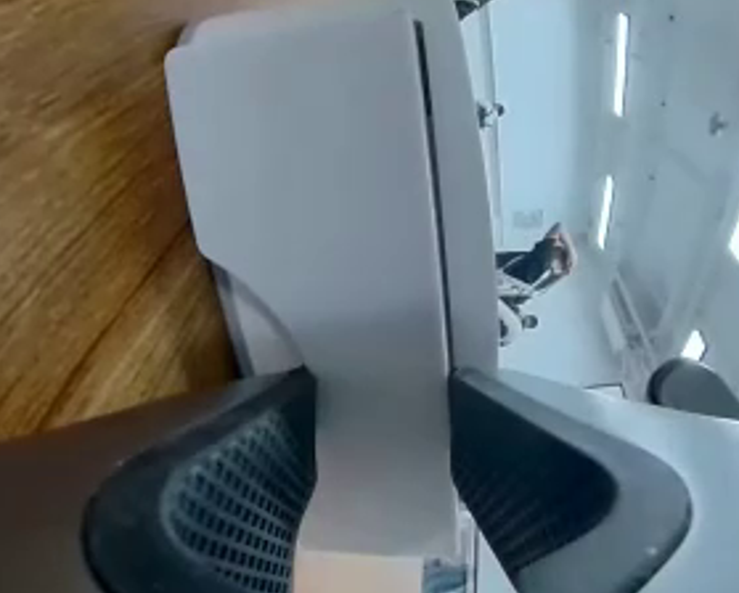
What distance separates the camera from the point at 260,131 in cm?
8.6

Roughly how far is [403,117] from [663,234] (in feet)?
18.903

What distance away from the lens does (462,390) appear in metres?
0.098

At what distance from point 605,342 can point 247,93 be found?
21.514 ft

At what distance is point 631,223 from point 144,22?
641.2 cm

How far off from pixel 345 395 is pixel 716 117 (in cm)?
465.4

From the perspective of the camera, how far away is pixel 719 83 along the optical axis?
2659mm

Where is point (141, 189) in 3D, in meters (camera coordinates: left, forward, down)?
(0.060, 0.094, -0.025)

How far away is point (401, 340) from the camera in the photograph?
0.101 m

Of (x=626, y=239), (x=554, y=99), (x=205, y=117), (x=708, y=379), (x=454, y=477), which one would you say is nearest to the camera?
(x=205, y=117)

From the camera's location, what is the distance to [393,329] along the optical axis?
0.100 metres

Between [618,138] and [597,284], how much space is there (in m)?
2.303

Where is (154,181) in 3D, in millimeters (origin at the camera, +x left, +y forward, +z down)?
(59, 98, -29)

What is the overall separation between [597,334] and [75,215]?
21.481 ft

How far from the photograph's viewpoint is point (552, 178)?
5.270 m

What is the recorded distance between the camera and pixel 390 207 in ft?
0.288

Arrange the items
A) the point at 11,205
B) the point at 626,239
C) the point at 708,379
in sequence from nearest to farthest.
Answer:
the point at 11,205 → the point at 708,379 → the point at 626,239

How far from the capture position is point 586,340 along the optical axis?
18.295 feet

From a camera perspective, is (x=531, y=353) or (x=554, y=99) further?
(x=531, y=353)

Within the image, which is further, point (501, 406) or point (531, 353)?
point (531, 353)

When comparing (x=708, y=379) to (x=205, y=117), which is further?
(x=708, y=379)

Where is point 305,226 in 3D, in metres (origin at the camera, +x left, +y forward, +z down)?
(0.015, 0.094, -0.016)

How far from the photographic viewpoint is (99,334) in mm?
84
